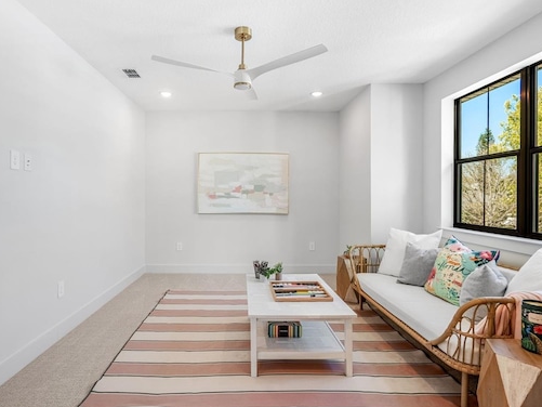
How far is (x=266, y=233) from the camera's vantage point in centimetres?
507

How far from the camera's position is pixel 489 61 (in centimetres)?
298

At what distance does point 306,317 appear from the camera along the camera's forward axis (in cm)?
212

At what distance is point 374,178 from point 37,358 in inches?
142

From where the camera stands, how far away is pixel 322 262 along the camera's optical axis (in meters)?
5.15

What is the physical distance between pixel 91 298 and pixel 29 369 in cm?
108

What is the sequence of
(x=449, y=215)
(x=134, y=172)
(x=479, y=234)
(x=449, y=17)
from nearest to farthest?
1. (x=449, y=17)
2. (x=479, y=234)
3. (x=449, y=215)
4. (x=134, y=172)

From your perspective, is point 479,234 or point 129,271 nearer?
point 479,234

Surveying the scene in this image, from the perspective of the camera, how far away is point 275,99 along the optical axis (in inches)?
174

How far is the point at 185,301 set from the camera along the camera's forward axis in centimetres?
365

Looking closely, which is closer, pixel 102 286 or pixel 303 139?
pixel 102 286

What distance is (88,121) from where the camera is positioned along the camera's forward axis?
3101 millimetres

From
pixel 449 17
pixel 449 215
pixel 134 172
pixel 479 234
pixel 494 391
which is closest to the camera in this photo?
pixel 494 391

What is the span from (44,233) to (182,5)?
193cm

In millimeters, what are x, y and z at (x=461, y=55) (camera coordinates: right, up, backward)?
(1722, 1346, -3208)

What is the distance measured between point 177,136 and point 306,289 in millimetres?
3303

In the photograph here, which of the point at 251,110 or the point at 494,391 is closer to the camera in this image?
the point at 494,391

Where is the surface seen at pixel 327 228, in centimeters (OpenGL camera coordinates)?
(83, -38, -515)

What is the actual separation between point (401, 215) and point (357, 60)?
1.81 meters

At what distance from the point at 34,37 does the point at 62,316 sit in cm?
217

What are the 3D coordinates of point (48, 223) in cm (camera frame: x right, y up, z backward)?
(-173, -16, -247)

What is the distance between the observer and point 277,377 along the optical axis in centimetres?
216

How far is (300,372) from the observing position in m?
2.23
